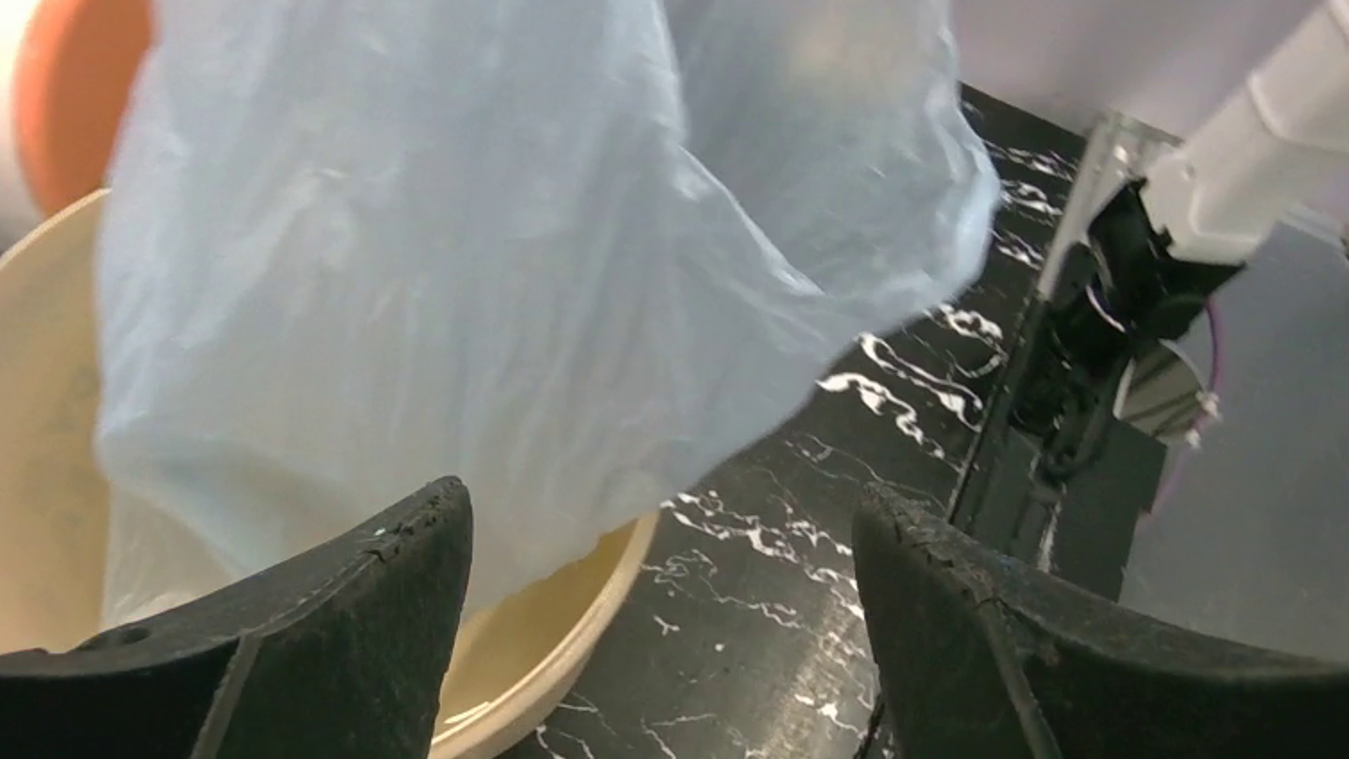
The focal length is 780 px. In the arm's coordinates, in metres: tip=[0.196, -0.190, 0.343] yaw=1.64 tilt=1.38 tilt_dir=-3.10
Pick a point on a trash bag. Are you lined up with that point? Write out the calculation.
Trash bag: pixel (530, 204)
Spot straight below the gripper: (615, 614)
Offset right in the image ≈ -0.028 m
Offset up in the image ≈ 0.053 m
Image right, in the arm's axes = (cos(yaw), sin(yaw)) = (cos(1.64), sin(1.64)) = (-0.069, 0.998)
Image up, in the arm's axes = (-sin(yaw), cos(yaw)) = (-0.998, -0.069)
Move = offset right · image right + offset up · image up = -0.028 · (-0.069, 0.998) + 0.053 · (-0.998, -0.069) = (-0.051, -0.032) m
Goal = tip + move = (0.196, -0.190) + (-0.051, -0.032) = (0.145, -0.222) m
Distance to move = √((-0.051)² + (-0.032)²) = 0.060 m
Lined up (within 0.02 m)? 0.060 ≥ 0.02, so no
